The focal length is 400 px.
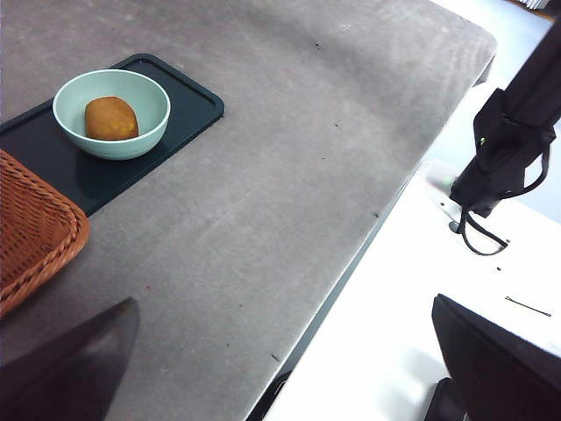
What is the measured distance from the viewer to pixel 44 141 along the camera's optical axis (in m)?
0.47

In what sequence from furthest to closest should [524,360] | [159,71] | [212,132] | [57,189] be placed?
[159,71]
[212,132]
[57,189]
[524,360]

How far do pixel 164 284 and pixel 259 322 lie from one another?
0.10 m

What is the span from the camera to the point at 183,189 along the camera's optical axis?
471mm

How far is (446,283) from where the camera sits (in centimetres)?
46.6

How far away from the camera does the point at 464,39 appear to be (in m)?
0.83

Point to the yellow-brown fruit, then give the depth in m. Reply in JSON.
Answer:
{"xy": [112, 117], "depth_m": 0.446}

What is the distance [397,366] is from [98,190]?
368 millimetres

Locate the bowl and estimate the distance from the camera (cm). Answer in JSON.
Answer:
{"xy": [78, 143], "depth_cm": 42.7}

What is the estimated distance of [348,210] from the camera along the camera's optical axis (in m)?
0.50

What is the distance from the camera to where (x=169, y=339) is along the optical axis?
370 mm

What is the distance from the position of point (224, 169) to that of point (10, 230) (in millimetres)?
232

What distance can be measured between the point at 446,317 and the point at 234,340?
11.86 inches

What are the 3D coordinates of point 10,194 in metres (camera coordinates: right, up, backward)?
(-0.263, 0.016, -0.379)

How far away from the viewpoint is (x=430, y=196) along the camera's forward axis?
0.54 metres

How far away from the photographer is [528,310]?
1.523 ft

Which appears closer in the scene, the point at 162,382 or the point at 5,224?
the point at 162,382

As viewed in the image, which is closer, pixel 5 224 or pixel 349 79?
pixel 5 224

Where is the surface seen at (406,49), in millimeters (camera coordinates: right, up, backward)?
(225, 306, -758)
